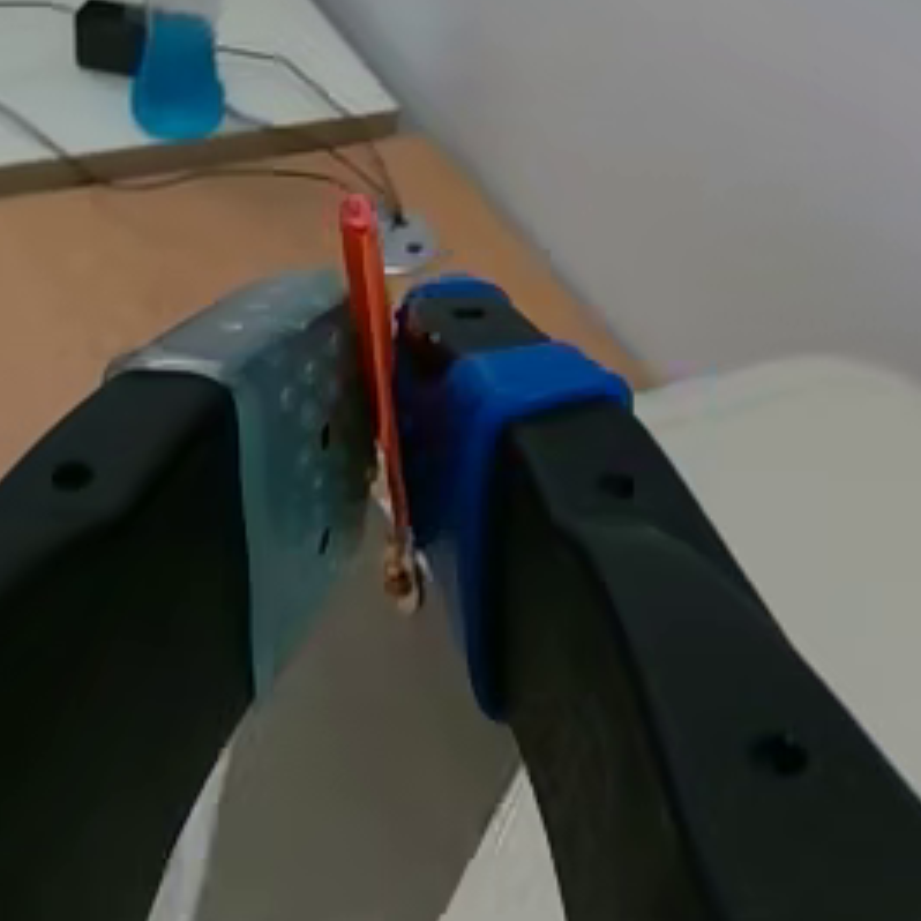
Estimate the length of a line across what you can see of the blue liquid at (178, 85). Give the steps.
Real span: about 9.2 cm
Edges: (178, 15), (178, 140)
Apparent span = 140 - 15 = 125 px
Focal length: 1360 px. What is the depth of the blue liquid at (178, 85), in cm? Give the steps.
Distance = focal length * real span / apparent span = 1360 * 9.2 / 125 = 100.1 cm
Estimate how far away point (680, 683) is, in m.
0.07
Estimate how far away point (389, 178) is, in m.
1.04
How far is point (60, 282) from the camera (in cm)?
88.4
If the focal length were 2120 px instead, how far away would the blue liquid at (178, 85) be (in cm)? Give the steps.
Distance = focal length * real span / apparent span = 2120 * 9.2 / 125 = 156.0 cm
